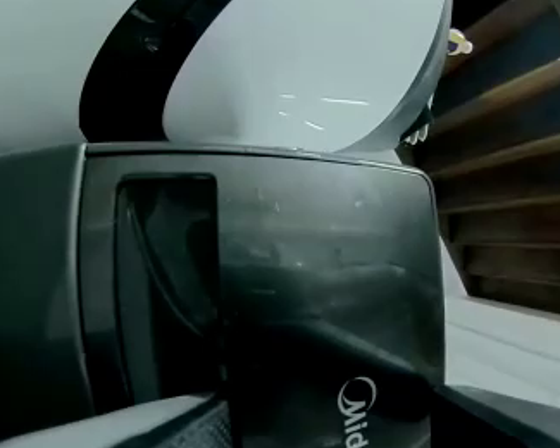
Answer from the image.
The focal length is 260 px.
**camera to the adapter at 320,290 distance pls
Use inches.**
Not visible

**Where in the image can you see the detergent drawer?**
331,348

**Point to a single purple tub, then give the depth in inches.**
Not in frame

**depth check: the point at 295,161 vs the point at 462,64, which is farther**
point at 462,64

